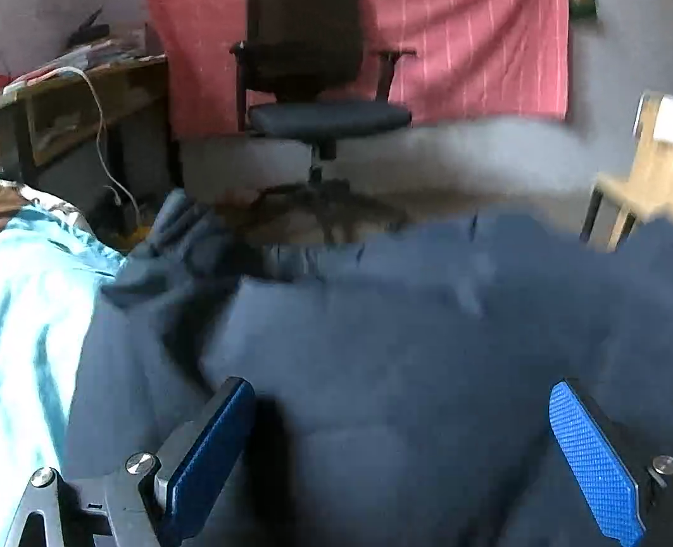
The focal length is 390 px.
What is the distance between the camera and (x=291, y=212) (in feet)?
5.112

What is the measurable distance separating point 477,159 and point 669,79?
4.629 ft

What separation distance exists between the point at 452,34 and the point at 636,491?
1.726 meters

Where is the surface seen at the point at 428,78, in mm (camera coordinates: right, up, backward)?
(365, 828, -1457)

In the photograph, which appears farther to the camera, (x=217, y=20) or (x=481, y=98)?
(x=481, y=98)

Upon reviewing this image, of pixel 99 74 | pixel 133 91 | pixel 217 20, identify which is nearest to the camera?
pixel 99 74

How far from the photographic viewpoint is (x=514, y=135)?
1.649 m

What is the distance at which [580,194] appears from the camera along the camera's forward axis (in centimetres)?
182.4

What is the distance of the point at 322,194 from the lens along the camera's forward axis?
1354 mm

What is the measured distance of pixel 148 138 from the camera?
1.465 m

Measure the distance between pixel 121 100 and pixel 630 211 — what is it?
4.657 feet

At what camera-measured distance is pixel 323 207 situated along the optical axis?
1335 millimetres

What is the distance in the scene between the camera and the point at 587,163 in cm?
173.9

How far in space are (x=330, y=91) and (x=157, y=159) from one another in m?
0.799

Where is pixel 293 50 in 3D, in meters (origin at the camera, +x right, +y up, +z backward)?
(-0.176, 0.769, -1.192)

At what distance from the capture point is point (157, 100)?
3.878 feet

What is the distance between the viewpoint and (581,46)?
138.4 cm

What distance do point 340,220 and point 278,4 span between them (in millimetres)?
879

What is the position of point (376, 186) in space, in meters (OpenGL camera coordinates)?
(0.177, 0.399, -1.741)

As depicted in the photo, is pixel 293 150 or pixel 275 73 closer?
pixel 275 73

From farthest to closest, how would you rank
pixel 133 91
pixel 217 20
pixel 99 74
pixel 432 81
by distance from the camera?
pixel 432 81 → pixel 217 20 → pixel 133 91 → pixel 99 74

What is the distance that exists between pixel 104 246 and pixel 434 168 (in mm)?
1552
